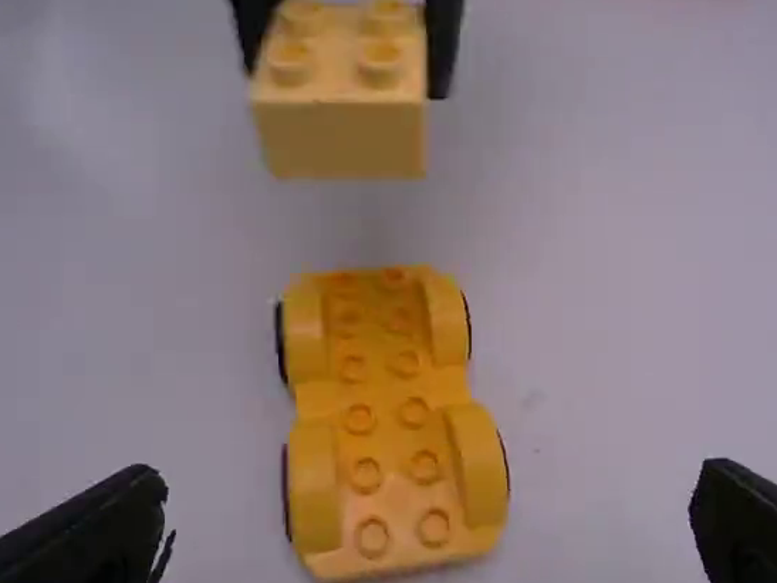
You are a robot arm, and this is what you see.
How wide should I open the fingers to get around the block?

32 millimeters

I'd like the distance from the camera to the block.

104 millimeters

